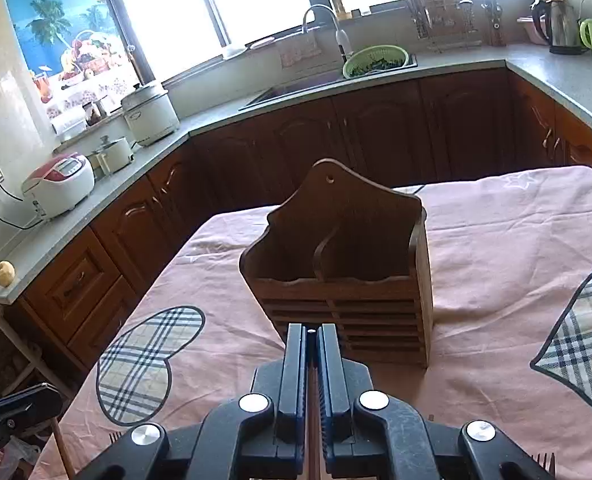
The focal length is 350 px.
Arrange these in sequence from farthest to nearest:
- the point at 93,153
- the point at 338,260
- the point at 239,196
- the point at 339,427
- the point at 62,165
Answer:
the point at 239,196
the point at 93,153
the point at 62,165
the point at 338,260
the point at 339,427

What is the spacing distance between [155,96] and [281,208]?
5.438 feet

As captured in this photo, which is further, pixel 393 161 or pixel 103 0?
pixel 103 0

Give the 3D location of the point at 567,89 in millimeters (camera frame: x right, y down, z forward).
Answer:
(669, -378, 609)

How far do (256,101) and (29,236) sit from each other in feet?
4.06

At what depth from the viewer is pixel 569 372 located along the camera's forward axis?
22.2cm

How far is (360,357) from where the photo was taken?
321mm

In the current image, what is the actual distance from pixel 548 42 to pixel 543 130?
53.7cm

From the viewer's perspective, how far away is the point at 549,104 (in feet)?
2.33

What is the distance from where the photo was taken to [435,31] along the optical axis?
1.32m

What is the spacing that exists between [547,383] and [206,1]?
7.965ft

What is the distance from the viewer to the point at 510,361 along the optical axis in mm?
262

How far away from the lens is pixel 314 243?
32.1 centimetres

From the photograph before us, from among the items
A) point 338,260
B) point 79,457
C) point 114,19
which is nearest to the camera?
point 338,260

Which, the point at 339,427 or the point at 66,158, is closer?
the point at 339,427

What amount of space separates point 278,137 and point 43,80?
4.689ft

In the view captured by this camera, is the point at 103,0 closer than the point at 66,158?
No

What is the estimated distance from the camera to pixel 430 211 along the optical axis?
491 mm

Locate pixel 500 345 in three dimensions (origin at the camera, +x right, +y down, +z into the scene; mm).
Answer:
(194, 100, 280)

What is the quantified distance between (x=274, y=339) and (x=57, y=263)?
3.013 feet

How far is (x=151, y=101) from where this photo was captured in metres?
1.61

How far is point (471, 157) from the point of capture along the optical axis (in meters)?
1.27

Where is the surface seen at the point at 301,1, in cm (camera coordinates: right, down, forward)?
(1.9, -141.1, 171.6)
